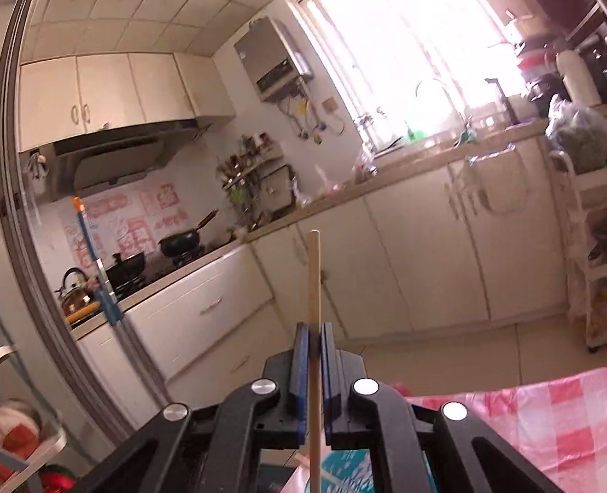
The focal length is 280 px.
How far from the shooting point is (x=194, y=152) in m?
2.075

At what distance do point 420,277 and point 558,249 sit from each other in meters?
0.599

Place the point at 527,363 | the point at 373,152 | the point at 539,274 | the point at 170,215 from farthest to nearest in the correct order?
the point at 170,215, the point at 373,152, the point at 539,274, the point at 527,363

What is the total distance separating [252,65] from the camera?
1.553 metres

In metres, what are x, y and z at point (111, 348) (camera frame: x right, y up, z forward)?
(-0.751, -0.380, 0.863)

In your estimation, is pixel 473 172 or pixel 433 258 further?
pixel 433 258

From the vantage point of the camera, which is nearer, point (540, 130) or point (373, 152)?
point (540, 130)

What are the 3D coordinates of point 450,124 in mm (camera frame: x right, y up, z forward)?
(792, 682, 1302)

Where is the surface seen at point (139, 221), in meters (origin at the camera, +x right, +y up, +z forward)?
(-1.064, 0.174, 1.620)

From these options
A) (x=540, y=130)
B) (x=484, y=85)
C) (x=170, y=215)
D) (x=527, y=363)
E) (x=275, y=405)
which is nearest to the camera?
(x=275, y=405)

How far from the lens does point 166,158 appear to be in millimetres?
1721

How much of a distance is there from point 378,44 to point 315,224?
1.198 m

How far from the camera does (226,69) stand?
6.062ft

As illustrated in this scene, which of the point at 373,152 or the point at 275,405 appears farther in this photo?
the point at 373,152

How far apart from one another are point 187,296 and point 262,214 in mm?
879

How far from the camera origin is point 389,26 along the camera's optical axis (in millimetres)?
1267

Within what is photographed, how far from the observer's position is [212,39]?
165.8cm

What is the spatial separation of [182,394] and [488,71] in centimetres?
219.5

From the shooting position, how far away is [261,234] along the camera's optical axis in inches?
58.16

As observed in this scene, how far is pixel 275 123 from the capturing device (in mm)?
1797

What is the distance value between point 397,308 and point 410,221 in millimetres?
415

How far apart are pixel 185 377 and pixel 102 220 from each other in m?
1.084

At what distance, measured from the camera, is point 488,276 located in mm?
930
